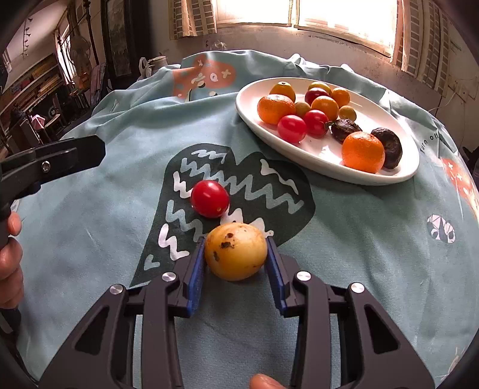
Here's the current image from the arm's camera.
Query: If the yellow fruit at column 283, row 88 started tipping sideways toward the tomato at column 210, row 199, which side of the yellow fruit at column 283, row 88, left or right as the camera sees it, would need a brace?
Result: left
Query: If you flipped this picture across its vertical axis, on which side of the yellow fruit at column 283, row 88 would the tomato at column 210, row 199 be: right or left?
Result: right
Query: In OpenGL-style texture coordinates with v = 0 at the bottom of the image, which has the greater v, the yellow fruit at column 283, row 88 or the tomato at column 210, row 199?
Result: the yellow fruit
